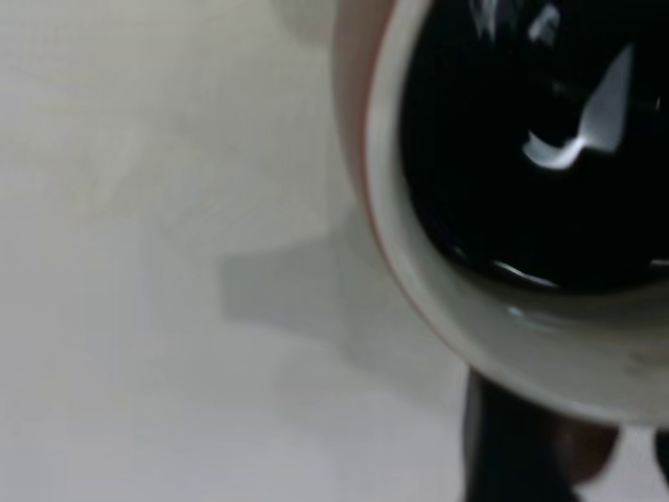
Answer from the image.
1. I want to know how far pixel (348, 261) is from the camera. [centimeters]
18.8cm
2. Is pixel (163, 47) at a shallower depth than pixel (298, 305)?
yes
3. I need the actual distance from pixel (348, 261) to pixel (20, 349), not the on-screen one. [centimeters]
11.0cm
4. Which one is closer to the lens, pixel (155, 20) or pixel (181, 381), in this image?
pixel (155, 20)
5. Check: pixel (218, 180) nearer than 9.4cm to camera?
no
